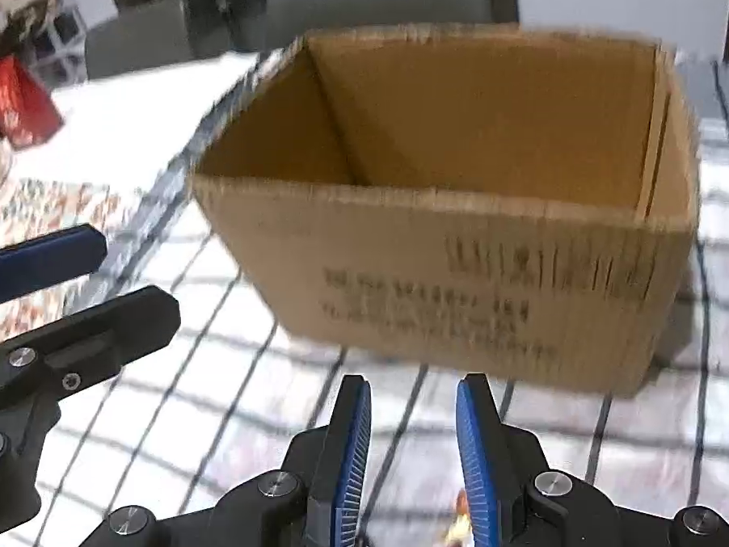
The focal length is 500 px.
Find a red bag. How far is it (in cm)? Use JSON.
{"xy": [22, 108], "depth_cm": 67.7}
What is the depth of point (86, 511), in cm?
27.1
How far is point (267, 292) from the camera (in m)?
0.293
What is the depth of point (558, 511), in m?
0.073
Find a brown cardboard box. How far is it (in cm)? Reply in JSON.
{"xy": [516, 137], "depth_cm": 32.1}
